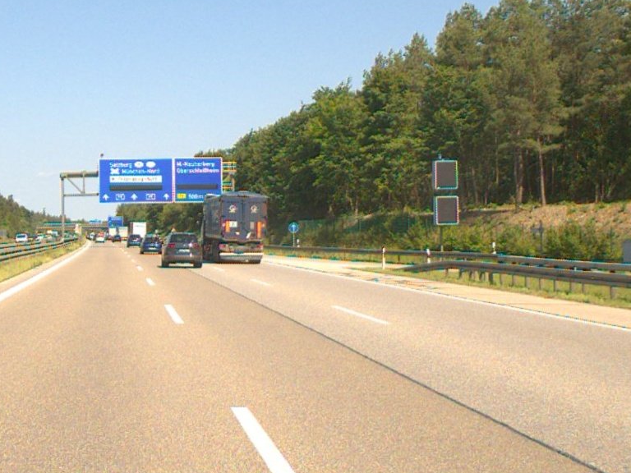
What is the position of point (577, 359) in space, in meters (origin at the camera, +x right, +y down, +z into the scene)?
(3.23, 1.46, 16.93)

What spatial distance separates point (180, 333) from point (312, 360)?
161 inches

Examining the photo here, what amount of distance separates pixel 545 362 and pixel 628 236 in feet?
209

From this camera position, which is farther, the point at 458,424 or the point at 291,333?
the point at 291,333

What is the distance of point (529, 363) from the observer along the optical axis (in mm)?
16269

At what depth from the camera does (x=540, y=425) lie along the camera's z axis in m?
11.1

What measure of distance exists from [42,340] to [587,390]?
833cm

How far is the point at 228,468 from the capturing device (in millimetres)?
8793

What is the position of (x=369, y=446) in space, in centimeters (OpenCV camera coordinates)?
(38, 145, 971)

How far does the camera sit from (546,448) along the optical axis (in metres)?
9.87

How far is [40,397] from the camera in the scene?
1214 centimetres

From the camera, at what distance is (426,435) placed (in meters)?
10.3

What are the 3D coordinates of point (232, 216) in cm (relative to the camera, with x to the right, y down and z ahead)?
(-451, -104, 7195)

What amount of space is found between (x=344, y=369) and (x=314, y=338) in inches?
163

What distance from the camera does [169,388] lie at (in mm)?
13224

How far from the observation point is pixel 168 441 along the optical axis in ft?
32.0

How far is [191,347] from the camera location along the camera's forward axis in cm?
1799

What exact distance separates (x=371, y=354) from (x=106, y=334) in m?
4.63

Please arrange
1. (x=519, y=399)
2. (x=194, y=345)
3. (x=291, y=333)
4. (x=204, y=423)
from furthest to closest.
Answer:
(x=291, y=333) > (x=194, y=345) > (x=519, y=399) > (x=204, y=423)

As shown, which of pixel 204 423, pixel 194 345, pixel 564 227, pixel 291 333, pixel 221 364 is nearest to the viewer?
pixel 204 423

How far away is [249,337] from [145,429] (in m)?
9.36

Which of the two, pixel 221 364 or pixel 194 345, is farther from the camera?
pixel 194 345

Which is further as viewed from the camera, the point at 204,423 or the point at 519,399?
the point at 519,399
